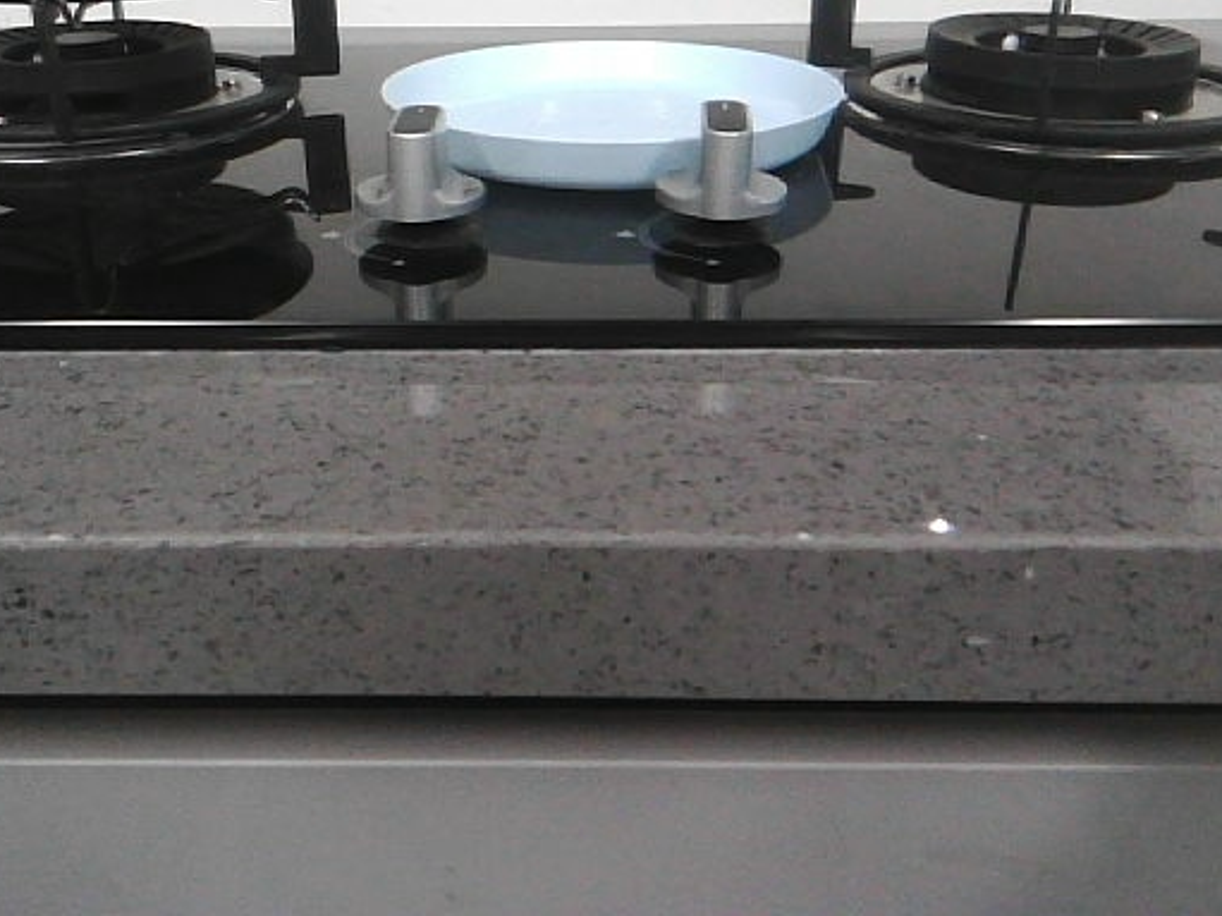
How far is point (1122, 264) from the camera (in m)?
0.84
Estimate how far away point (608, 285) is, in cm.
85.9
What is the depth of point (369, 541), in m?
0.23
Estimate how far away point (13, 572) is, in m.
0.24
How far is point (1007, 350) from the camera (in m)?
0.31
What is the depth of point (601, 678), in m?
0.25
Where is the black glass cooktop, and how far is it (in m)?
(878, 242), 0.835 m
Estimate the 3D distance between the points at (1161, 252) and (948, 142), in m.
0.46
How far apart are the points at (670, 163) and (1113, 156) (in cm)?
17.9
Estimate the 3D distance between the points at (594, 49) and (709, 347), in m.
0.28
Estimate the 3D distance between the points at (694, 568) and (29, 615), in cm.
13.7
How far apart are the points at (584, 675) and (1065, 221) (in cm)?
70.7
